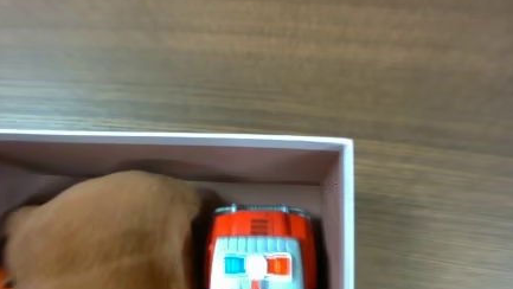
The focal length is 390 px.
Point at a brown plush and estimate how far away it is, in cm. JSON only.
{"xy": [97, 250], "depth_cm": 16.0}
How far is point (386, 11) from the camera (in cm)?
25.8
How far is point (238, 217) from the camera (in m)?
0.185
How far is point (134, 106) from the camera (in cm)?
26.1
